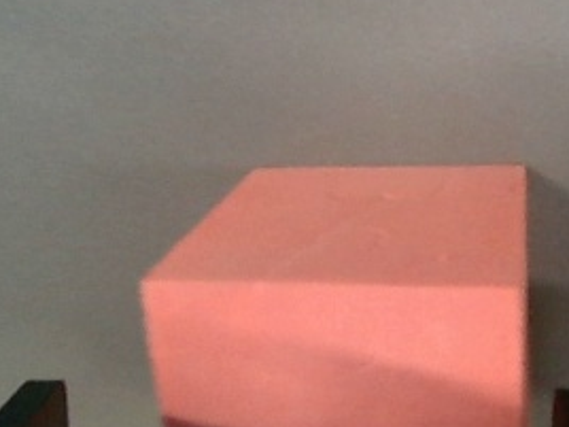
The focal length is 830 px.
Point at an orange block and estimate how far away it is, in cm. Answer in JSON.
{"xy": [336, 321], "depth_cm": 12.8}
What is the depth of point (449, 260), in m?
0.133
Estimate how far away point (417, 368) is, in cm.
12.7
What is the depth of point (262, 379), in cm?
13.2
